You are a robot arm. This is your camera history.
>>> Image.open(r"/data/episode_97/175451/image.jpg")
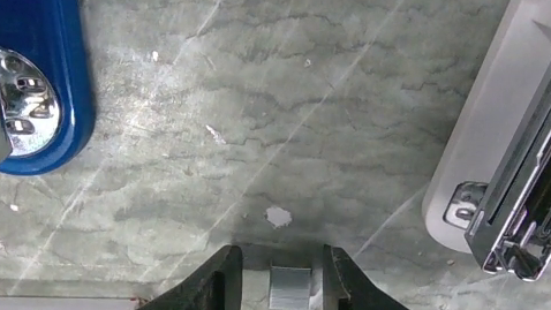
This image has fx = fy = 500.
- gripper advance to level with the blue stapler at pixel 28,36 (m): 0.016
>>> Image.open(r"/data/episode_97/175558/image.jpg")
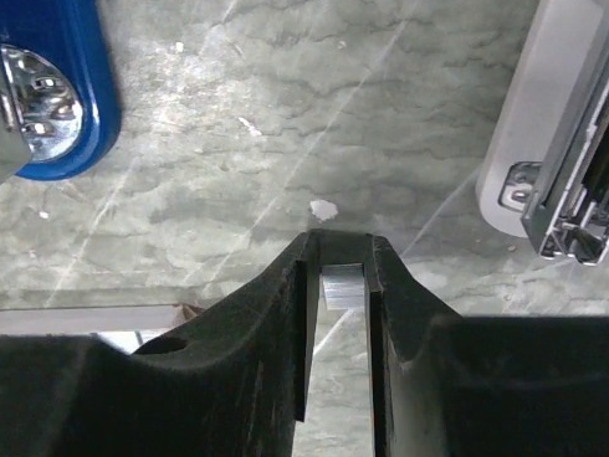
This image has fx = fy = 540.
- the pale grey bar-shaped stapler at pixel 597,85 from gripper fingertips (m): 0.078
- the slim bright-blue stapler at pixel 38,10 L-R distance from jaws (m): left by 0.061
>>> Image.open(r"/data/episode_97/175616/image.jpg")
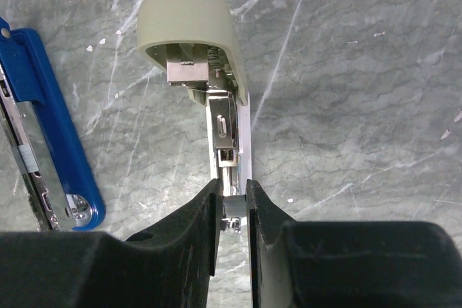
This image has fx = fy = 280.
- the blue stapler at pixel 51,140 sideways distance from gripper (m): left by 0.134
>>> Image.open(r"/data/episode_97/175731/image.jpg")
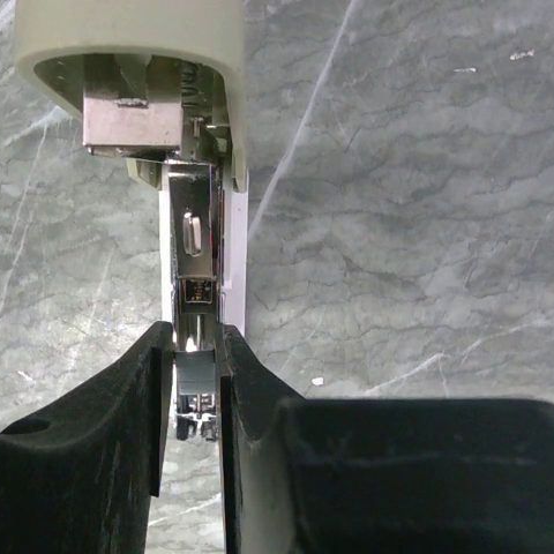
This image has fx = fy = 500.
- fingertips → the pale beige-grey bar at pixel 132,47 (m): 0.103
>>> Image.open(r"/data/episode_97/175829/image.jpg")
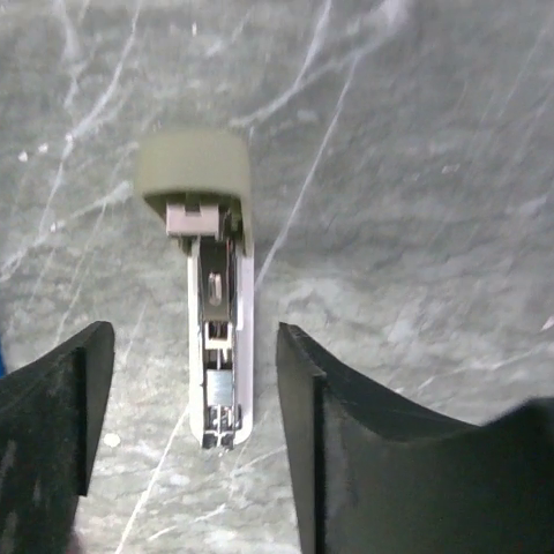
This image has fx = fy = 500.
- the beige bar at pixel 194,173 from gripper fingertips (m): 0.054
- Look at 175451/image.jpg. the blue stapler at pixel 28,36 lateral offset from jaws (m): left by 0.055
